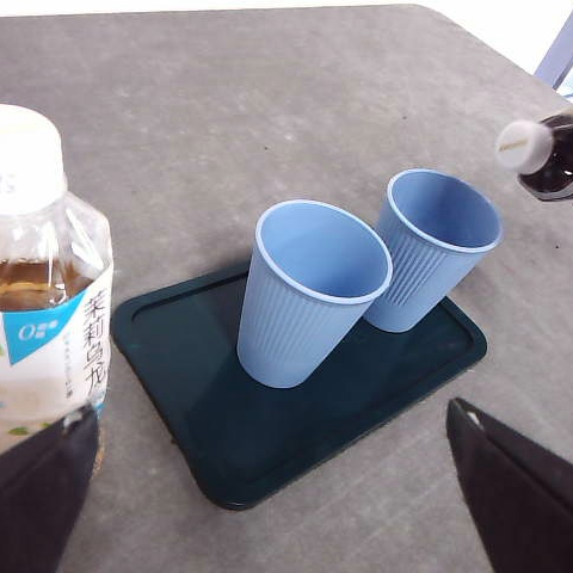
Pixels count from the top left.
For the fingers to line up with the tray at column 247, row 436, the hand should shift 0.018 m left.
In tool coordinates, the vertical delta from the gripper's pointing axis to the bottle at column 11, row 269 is 0.018 m up.
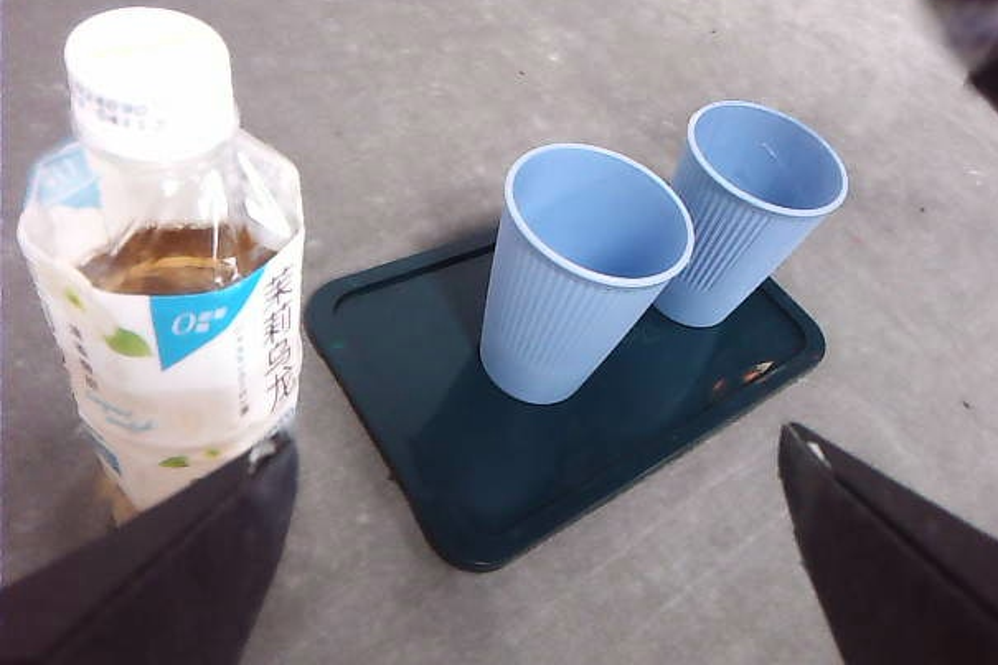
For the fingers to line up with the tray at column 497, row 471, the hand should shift 0.021 m left.
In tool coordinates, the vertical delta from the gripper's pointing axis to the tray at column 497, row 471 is 0.136 m down.
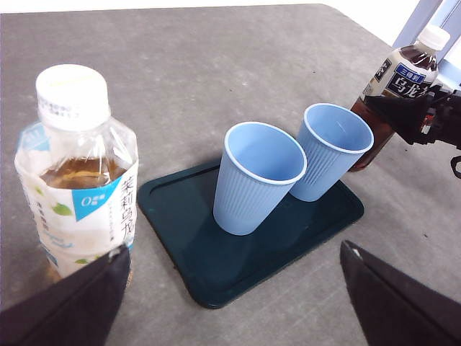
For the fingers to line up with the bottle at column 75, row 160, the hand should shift 0.082 m left.
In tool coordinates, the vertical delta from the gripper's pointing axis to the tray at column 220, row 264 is 0.139 m down.
